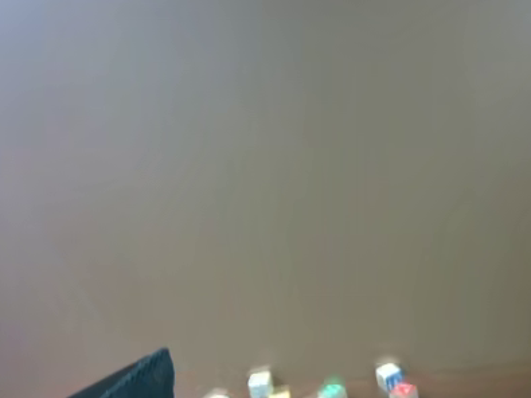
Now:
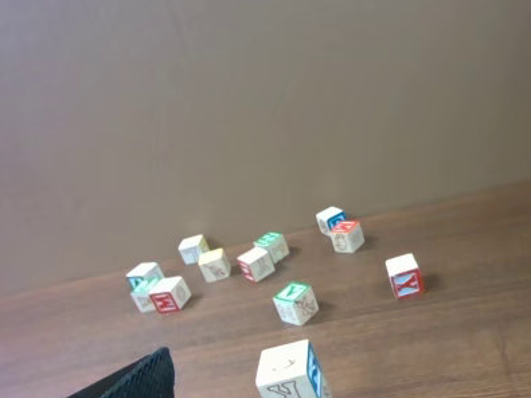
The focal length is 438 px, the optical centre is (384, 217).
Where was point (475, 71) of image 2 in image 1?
[530, 258]
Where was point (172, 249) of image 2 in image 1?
[242, 382]
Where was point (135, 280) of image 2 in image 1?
out of view
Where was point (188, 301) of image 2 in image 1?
out of view
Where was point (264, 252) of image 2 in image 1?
out of view
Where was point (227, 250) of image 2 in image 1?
[292, 393]
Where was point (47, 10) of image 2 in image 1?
[188, 181]
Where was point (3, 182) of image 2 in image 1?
[115, 306]
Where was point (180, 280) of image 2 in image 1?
out of view
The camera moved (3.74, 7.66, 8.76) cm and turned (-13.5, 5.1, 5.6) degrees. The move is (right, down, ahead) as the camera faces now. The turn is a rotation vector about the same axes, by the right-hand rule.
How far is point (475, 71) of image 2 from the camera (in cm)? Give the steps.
In image 1: (530, 258)
Lens distortion: small
Corrected for the turn = (530, 258) rotated by (13.5, -5.1, -5.6) degrees = (487, 142)
Parallax in y = 142 − 71 = 71 px
Pixels from centre = 142 − 217 = -75 px
Depth = (focal length × move down − pixels from centre × move ahead) / parallax = (438 × 7.66 − (-75) × 8.76) / 71 = (3355.08 − (-657)) / 71 = 4012.08 / 71 = 56.5 cm
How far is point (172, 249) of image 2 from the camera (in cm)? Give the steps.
In image 1: (242, 382)
Lens distortion: small
Corrected for the turn = (242, 382) rotated by (13.5, -5.1, -5.6) degrees = (219, 289)
Parallax in x = 219 − 172 = 47 px
Pixels from centre = 219 − 384 = -165 px
Depth = (focal length × move right − pixels from centre × move ahead) / parallax = (438 × 3.74 − (-165) × 8.76) / 47 = (1638.12 − (-1445.4)) / 47 = 3083.52 / 47 = 65.6 cm
